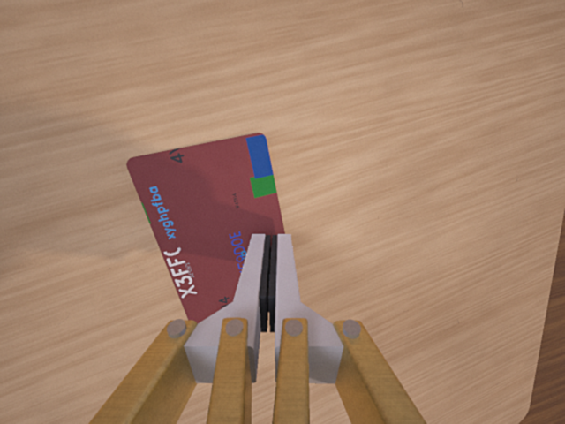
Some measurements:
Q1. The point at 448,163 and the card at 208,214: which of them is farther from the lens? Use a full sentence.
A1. Out of the point at 448,163 and the card at 208,214, the one further from the camera is the point at 448,163.

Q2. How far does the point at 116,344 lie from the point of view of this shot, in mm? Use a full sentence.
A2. In camera coordinates, the point at 116,344 has a depth of 109 millimeters.

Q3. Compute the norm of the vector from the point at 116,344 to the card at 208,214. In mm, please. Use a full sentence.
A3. The actual distance between the point at 116,344 and the card at 208,214 is close to 74 millimeters.

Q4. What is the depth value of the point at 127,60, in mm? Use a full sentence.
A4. The picture puts the point at 127,60 at a depth of 81 millimeters.

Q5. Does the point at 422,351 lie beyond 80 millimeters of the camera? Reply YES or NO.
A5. YES

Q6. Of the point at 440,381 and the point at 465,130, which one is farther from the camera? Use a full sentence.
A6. Comparing the point at 440,381 and the point at 465,130, the more distant object is the point at 440,381.

